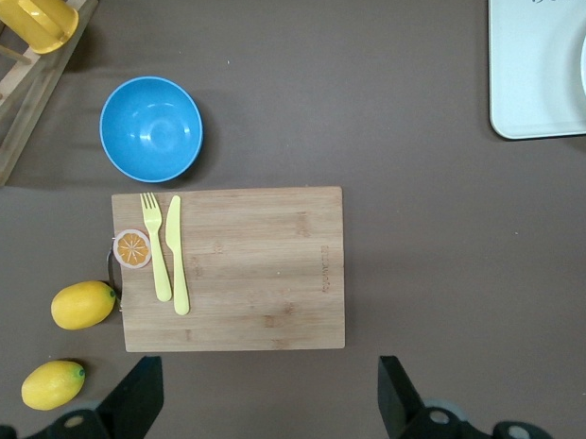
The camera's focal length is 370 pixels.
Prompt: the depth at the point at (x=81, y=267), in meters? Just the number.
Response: 0.549

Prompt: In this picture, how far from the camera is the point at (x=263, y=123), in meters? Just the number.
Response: 0.521

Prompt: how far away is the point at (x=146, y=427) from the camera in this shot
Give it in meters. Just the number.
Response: 0.131

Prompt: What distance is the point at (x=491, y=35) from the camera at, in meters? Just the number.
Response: 0.498

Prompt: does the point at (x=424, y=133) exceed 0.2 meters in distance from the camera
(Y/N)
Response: Y

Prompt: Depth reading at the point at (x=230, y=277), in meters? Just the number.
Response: 0.532

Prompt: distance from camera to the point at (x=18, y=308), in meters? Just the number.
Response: 0.559

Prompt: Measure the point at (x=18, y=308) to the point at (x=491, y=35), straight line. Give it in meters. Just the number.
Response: 0.798

